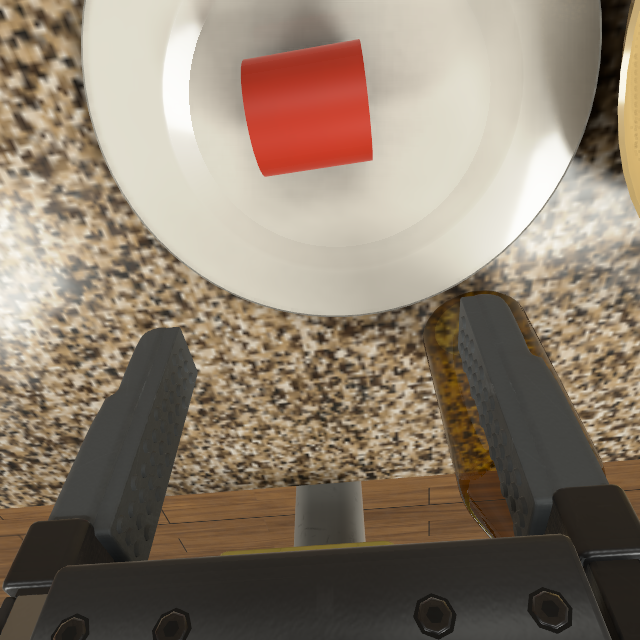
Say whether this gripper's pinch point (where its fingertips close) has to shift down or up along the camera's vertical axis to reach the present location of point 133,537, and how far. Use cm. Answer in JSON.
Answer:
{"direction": "down", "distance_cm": 3.5}

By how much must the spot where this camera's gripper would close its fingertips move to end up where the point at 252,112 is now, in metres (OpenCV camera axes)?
(-0.029, -0.092, 0.085)

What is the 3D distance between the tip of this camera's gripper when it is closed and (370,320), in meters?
0.238

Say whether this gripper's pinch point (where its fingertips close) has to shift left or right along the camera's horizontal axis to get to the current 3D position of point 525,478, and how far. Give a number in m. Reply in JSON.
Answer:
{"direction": "right", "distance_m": 0.033}

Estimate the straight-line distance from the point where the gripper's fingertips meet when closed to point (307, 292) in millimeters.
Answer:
207

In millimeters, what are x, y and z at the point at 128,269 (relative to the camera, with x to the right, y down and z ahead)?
(-127, -34, 339)

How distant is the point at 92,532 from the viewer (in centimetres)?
8.5

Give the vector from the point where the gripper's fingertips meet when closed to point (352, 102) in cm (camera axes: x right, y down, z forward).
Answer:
(1.3, -9.5, 8.1)

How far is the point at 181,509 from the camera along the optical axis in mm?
2208

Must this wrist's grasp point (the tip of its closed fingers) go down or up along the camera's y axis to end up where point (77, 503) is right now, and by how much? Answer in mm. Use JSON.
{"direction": "down", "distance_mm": 28}

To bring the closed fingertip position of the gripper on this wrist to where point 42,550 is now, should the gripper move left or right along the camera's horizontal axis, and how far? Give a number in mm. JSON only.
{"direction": "left", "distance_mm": 44}

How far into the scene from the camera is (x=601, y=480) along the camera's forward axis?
8.0cm

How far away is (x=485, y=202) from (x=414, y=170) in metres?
0.046

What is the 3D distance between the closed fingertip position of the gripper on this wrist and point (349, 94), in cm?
12.7

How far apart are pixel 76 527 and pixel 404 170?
0.838 ft

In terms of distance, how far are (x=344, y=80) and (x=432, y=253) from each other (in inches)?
5.35

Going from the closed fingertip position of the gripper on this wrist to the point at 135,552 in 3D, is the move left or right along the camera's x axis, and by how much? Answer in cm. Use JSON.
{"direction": "left", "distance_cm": 3.4}

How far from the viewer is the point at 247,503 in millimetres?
2180

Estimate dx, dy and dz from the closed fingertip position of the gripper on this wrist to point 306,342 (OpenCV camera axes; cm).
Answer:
(-1.0, 1.3, 24.8)

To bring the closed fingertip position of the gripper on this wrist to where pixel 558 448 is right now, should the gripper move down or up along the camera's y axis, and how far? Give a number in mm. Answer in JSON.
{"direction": "down", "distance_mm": 17}
